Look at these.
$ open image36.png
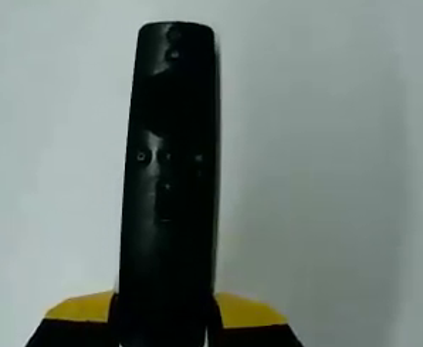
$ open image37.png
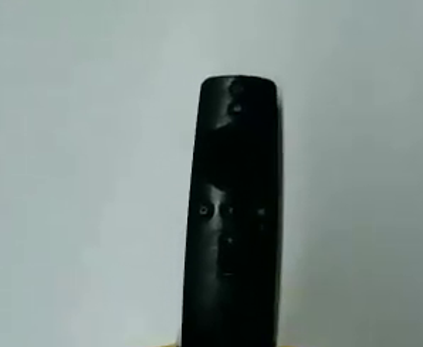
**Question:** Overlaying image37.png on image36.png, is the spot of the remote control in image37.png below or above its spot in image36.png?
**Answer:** below

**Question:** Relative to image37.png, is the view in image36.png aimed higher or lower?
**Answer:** lower

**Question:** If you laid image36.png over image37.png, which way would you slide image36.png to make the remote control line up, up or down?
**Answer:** down

